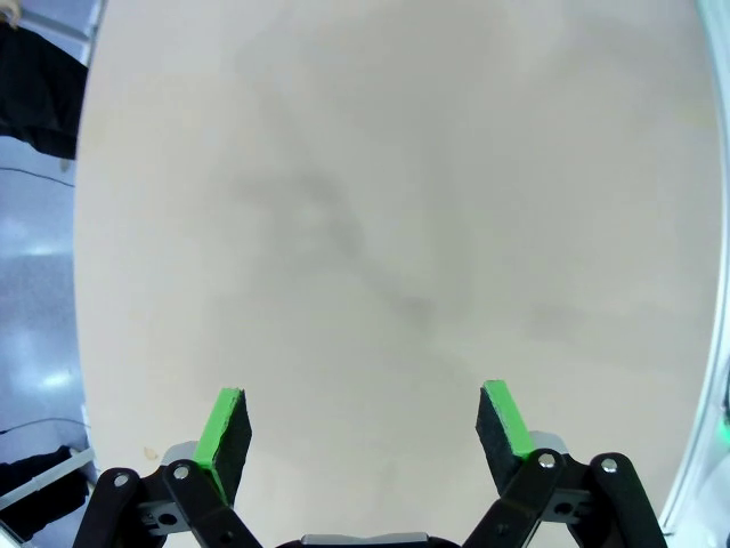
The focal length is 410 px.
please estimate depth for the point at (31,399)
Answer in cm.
175.1
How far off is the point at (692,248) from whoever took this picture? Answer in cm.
23.3
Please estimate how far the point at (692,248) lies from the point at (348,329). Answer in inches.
10.5
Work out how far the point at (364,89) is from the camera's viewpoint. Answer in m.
0.280
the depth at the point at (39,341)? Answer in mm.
1661
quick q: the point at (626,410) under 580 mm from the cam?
yes
